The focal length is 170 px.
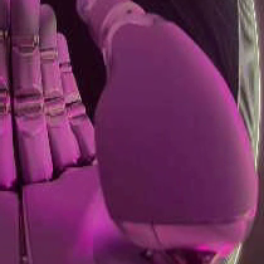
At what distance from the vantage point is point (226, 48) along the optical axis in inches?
51.49

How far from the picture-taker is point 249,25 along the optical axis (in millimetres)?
1535

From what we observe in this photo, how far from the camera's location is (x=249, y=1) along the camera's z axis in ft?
5.25

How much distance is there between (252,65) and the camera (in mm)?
1434

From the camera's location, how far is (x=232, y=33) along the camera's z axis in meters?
1.42

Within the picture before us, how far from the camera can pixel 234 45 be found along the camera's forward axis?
1.45 m

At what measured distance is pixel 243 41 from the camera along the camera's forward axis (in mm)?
1516

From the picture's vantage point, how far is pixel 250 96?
1385mm
